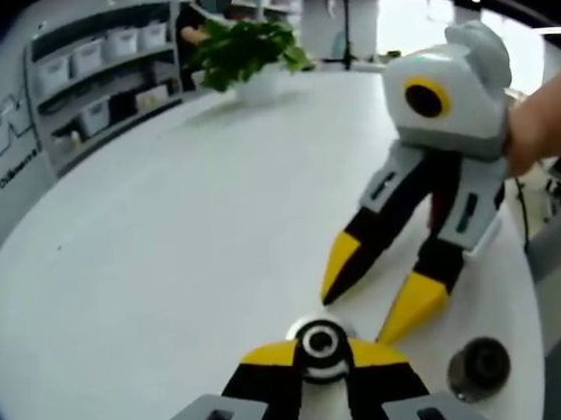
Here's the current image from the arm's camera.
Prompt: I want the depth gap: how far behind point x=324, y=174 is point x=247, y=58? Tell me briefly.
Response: It's 271 millimeters farther away.

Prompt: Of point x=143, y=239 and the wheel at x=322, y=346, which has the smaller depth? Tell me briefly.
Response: The wheel at x=322, y=346 is closest.

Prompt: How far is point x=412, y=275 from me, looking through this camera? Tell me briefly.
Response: Estimated at 109 millimeters.

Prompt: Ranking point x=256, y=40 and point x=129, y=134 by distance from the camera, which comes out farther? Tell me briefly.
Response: Probably point x=129, y=134.

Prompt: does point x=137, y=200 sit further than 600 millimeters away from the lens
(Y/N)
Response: N

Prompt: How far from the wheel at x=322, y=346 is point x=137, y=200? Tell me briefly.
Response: Just about 331 millimeters.

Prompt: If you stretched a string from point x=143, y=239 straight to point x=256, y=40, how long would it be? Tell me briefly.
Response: The distance is about 567 millimeters.

